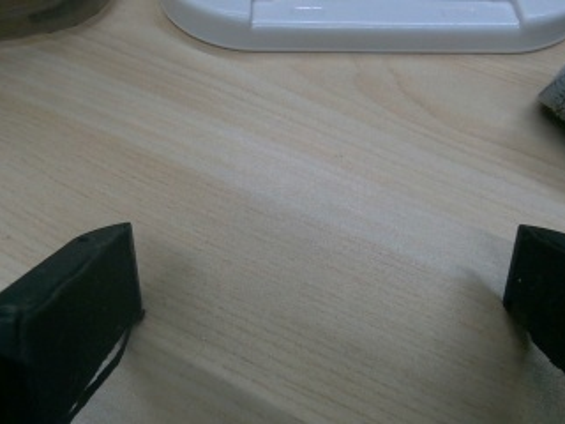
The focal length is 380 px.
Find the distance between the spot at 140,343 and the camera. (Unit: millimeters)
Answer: 93 mm
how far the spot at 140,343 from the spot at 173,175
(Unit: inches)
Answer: 1.9 in
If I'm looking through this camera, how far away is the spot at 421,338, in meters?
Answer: 0.093 m
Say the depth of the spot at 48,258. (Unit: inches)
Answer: 2.7 in
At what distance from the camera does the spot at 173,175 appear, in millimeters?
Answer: 116 mm
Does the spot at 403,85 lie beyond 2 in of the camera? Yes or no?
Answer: yes
